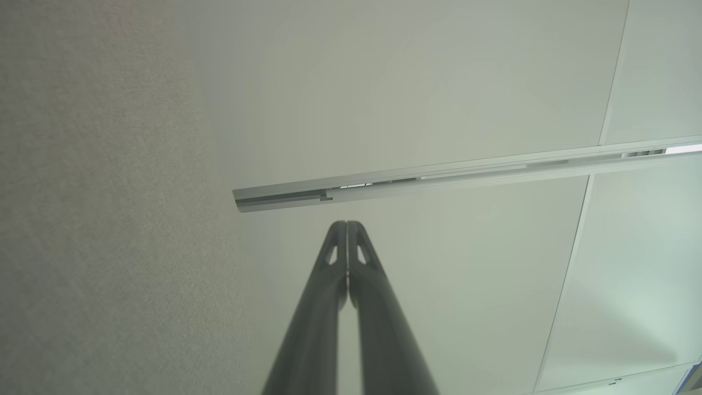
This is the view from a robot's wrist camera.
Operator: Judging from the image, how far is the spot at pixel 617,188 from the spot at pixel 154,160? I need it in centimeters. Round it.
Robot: 115 centimeters
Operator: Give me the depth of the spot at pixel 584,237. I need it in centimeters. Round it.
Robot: 85 centimeters
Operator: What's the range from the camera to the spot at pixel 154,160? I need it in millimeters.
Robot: 232 millimeters
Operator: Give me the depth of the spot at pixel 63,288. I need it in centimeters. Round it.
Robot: 14 centimeters
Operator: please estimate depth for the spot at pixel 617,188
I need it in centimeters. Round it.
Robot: 79 centimeters
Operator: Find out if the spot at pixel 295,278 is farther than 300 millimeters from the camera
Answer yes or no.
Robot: Yes
